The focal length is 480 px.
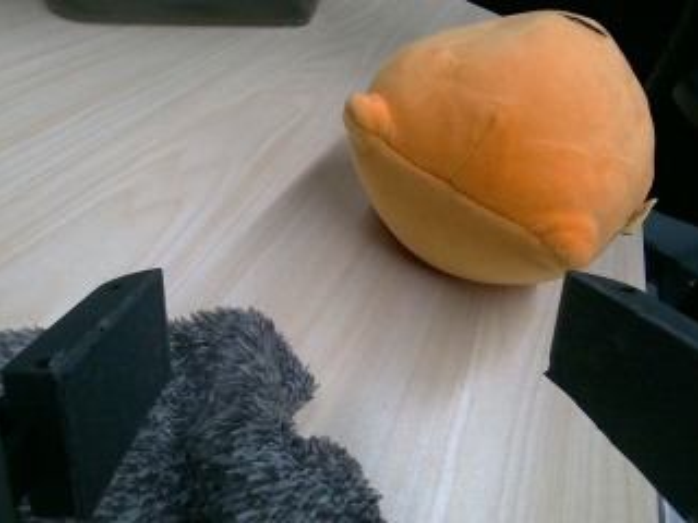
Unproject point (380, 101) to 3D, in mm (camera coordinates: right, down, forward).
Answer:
(12, -63, 188)

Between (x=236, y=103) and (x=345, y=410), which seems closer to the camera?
(x=345, y=410)

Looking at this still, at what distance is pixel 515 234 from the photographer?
0.175 metres

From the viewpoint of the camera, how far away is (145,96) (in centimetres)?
26.4

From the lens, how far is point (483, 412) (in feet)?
0.637

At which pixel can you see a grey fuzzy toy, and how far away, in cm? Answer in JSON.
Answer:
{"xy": [227, 434], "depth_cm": 11.6}

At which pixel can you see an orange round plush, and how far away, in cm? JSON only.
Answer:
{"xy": [500, 140], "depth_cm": 17.0}

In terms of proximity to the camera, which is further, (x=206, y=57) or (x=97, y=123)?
(x=206, y=57)

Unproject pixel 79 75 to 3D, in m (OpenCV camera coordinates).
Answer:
(-0.155, -0.107, 0.261)

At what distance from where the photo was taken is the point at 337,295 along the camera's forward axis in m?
0.212

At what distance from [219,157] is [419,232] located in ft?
0.384

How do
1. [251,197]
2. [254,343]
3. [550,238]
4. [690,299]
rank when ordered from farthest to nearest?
1. [690,299]
2. [251,197]
3. [550,238]
4. [254,343]

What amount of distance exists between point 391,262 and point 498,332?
0.194 feet

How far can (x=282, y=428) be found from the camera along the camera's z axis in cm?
12.1

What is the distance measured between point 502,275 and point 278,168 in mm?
130

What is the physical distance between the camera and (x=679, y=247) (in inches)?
58.51

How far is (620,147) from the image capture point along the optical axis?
0.597 feet

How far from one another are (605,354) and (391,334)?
0.407 feet

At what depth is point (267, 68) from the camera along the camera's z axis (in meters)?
0.320
